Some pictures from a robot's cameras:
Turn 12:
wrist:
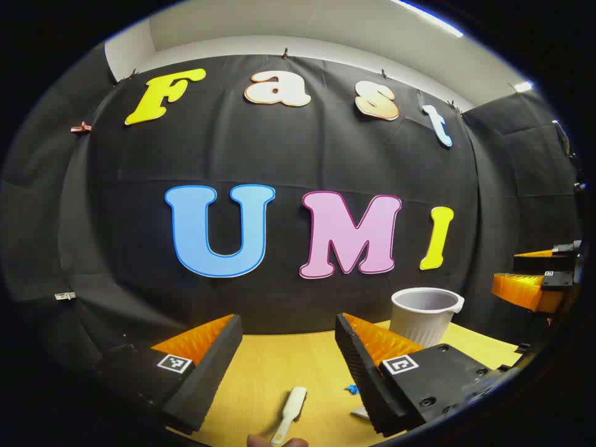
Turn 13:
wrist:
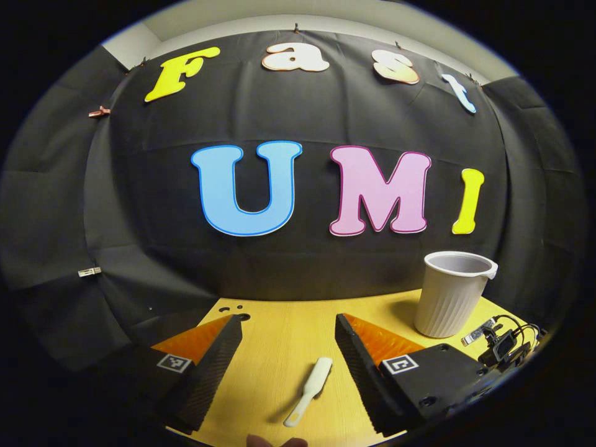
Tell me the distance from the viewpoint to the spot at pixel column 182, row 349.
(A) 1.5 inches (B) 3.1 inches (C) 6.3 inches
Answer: B
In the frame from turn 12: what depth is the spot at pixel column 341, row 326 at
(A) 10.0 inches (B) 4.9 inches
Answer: B
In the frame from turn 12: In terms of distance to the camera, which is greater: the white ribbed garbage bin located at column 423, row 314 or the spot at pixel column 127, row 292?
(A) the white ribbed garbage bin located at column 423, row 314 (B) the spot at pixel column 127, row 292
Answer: B
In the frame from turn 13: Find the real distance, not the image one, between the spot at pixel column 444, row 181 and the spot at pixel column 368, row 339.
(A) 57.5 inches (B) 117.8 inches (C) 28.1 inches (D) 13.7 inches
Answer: C
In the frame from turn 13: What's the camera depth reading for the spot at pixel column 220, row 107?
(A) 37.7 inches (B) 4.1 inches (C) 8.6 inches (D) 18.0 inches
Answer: D
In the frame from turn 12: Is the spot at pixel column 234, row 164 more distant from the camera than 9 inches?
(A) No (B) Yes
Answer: B
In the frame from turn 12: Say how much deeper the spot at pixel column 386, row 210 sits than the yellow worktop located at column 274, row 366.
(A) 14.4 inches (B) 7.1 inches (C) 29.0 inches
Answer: B
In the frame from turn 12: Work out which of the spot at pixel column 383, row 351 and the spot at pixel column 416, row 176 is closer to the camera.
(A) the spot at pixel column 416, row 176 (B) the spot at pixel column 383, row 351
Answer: B
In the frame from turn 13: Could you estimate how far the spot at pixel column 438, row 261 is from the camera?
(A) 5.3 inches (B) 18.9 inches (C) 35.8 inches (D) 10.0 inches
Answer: B
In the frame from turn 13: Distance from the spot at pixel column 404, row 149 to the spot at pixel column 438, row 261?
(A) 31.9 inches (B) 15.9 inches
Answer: B
